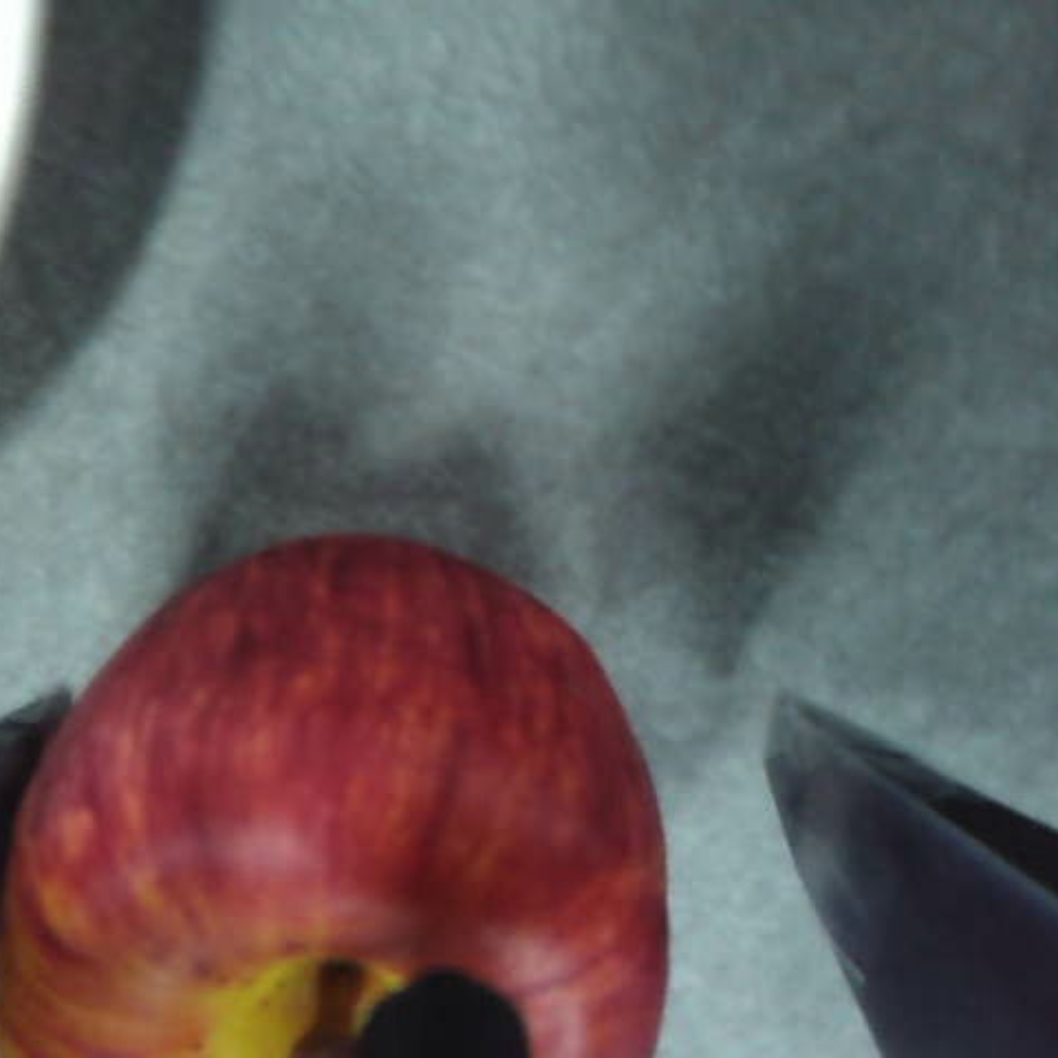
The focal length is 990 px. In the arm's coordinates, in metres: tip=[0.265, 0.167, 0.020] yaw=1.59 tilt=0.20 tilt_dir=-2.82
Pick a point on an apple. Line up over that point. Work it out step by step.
Apple: at (342, 794)
Spot straight below the gripper: (426, 717)
Error right in the image ≈ -0.005 m
Error up in the image ≈ 0.012 m (as if seen from straight overhead; perspective puts the point's pixel below the landing spot)
Image right, in the arm's axes = (cos(yaw), sin(yaw)) = (cos(1.59), sin(1.59)) = (-0.019, 1.000)
Image up, in the arm's axes = (-sin(yaw), cos(yaw)) = (-1.000, -0.019)
Move = error right × image right + error up × image up = -0.005 × (-0.019, 1.000) + 0.012 × (-1.000, -0.019) = (-0.012, -0.005) m
Goal = tip + move = (0.265, 0.167) + (-0.012, -0.005) = (0.253, 0.162) m
Distance to move = √((-0.012)² + (-0.005)²) = 0.013 m
Already lined up (within 0.02 m)? 0.013 < 0.02, so yes
